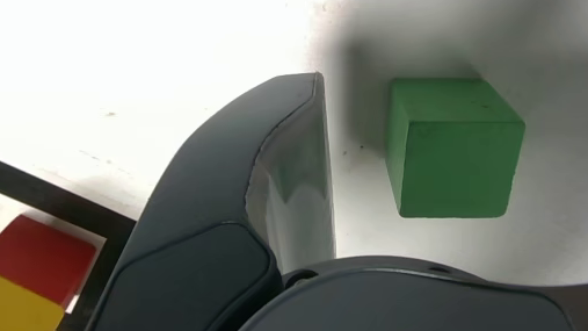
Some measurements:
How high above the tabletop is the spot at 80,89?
Approx. 0.0 cm.
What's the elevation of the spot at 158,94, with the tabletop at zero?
Approx. 0.0 cm.
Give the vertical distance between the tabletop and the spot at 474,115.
Approx. 3.4 cm.
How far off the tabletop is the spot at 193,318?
Approx. 13.2 cm.
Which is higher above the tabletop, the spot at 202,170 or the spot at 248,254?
The spot at 248,254.
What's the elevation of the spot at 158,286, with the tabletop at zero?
Approx. 12.6 cm.
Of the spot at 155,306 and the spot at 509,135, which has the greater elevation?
The spot at 155,306.
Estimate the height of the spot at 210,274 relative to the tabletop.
Approx. 12.5 cm.
